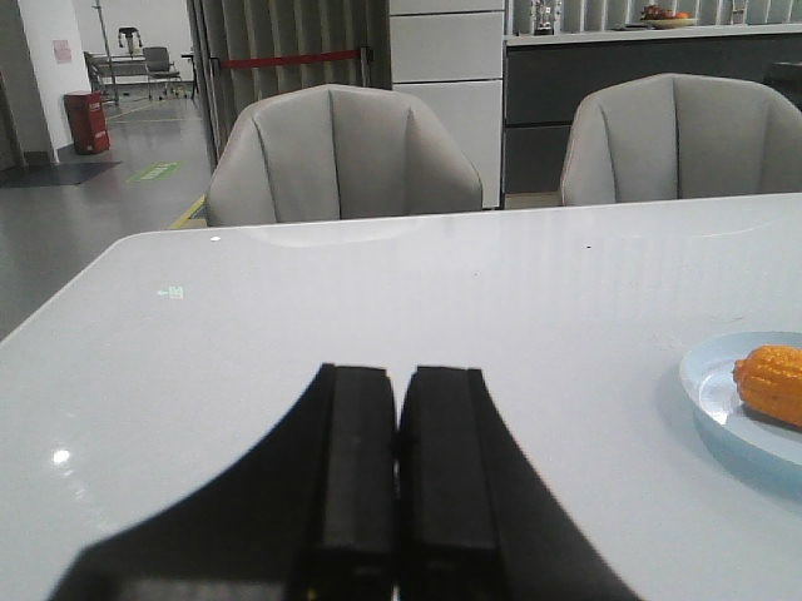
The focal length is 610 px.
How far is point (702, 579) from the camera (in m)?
0.306
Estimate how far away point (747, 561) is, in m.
0.315
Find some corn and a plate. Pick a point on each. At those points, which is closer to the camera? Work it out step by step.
Corn: at (775, 382), depth ≈ 40.6 cm
Plate: at (714, 390), depth ≈ 45.5 cm
Depths: 40.6 < 45.5
Closer: corn
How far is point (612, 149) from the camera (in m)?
1.079
